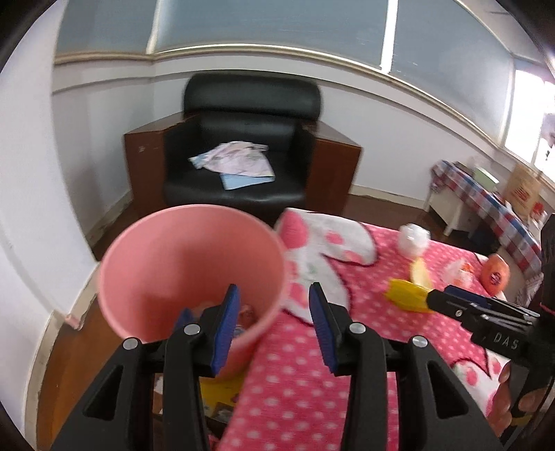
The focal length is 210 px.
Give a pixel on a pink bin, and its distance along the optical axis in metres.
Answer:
[191,264], 0.328 metres

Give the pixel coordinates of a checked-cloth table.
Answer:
(486, 198)

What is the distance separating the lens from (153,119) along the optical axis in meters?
1.20

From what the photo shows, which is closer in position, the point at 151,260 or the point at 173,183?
the point at 151,260

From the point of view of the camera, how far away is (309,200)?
813 mm

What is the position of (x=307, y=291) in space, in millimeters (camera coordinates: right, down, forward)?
(37, 67, 247)

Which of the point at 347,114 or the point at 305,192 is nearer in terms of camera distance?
the point at 305,192

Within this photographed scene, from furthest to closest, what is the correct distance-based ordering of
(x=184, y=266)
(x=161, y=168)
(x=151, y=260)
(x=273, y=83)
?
(x=273, y=83) → (x=161, y=168) → (x=184, y=266) → (x=151, y=260)

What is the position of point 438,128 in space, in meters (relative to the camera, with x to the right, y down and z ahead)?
(1.330, -0.871, 1.207)

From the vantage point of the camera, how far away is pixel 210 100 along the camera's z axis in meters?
0.99

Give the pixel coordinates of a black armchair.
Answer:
(243, 139)

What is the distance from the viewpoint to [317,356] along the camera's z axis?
7.30 inches

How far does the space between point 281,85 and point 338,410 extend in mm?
1333

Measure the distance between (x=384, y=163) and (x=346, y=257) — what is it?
1505 mm

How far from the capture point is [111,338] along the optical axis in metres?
0.53

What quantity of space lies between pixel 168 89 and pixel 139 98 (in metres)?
0.21

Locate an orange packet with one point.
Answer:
(496, 274)

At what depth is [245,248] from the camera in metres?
0.29

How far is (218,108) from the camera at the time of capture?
102.4 centimetres

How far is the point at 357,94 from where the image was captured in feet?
3.74

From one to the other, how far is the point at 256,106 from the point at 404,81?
1062 millimetres
